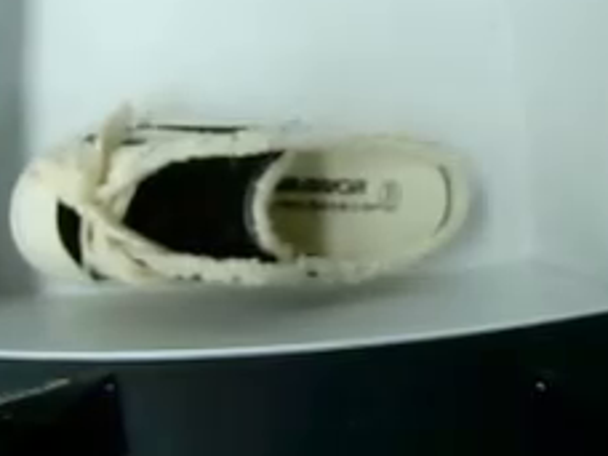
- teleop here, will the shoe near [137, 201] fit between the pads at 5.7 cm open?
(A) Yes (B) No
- (B)
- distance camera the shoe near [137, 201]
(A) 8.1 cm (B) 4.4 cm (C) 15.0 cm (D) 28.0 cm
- (D)
